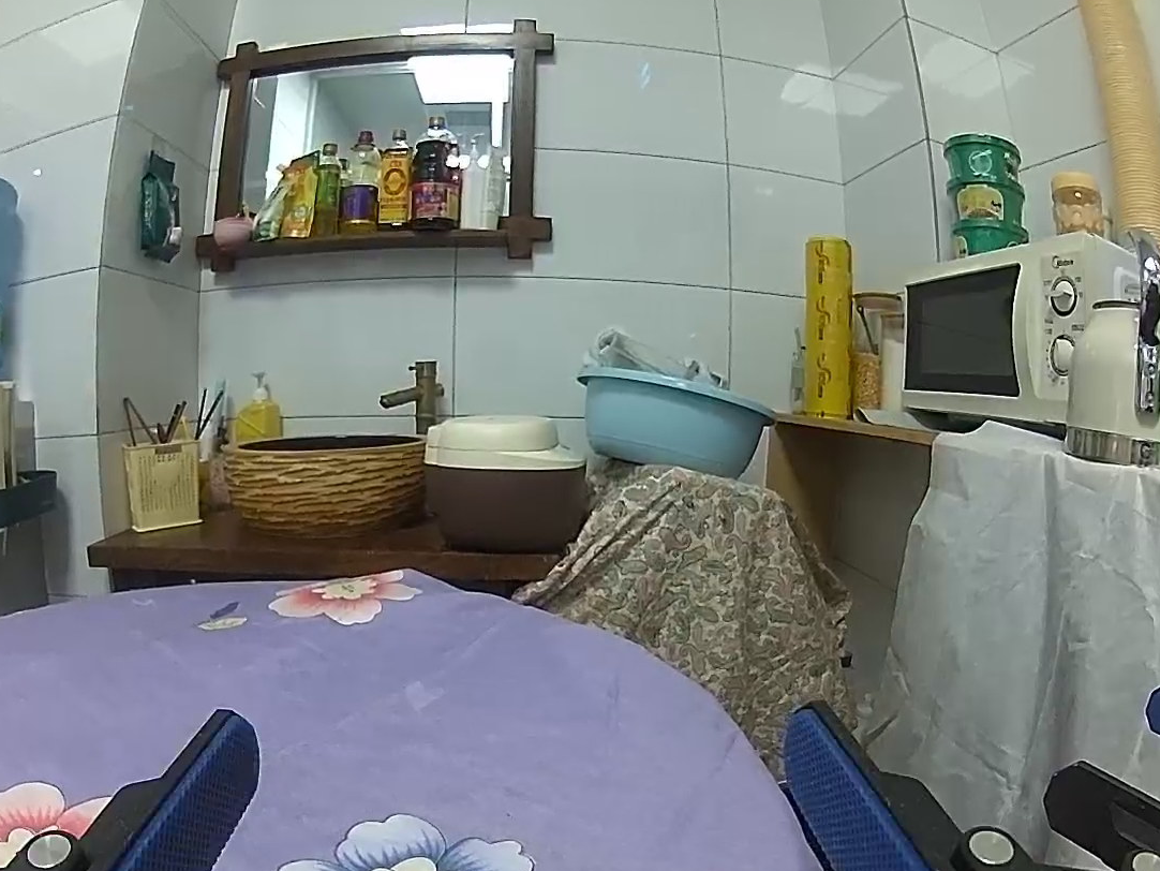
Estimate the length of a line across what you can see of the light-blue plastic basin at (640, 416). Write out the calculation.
Physical size ≈ 29.3 cm
Edge pixels: (585, 407), (759, 439)
Apparent size = √((759 - 585)² + (439 - 407)²) = 177 px
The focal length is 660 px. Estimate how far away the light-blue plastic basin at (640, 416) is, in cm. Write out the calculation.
Distance = focal length × physical size / apparent size = 660 × 29.3 / 177 = 109.3 cm
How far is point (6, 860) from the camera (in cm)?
23.5
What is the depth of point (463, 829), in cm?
33.1
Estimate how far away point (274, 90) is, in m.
1.221
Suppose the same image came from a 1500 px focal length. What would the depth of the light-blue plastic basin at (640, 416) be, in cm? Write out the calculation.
Distance = focal length × physical size / apparent size = 1500 × 29.3 / 177 = 248.3 cm
